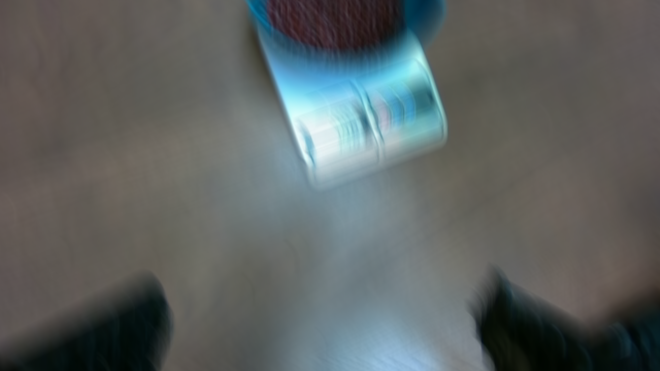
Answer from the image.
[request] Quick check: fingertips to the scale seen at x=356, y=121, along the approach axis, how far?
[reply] 10.2 inches
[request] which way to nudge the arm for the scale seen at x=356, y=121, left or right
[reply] right
